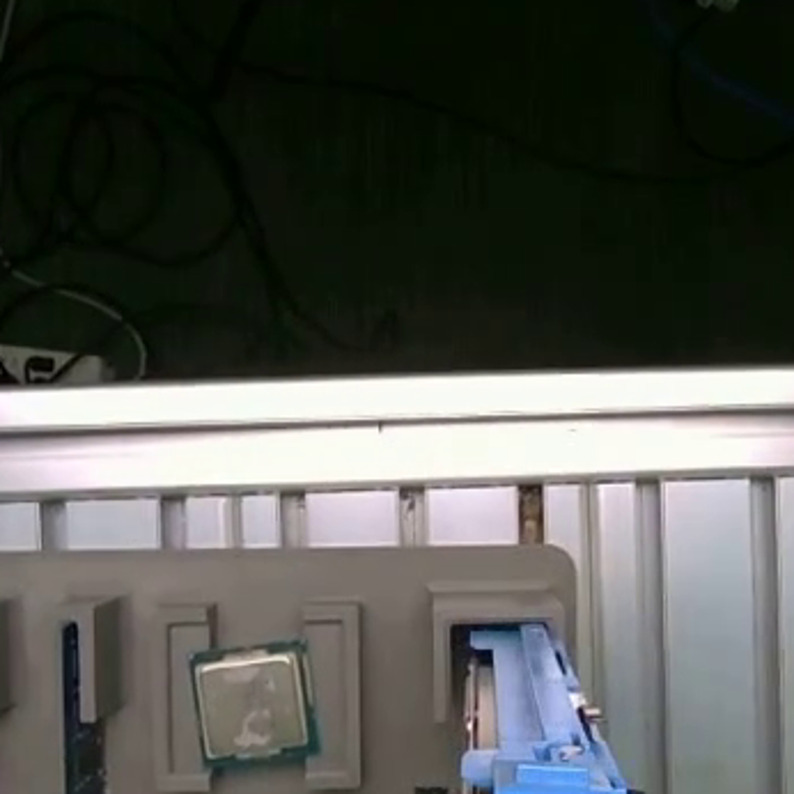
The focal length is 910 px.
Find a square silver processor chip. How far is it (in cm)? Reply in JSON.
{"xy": [251, 689], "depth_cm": 28.5}
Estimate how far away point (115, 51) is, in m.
1.119
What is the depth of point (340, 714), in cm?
29.1
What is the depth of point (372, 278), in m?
1.129
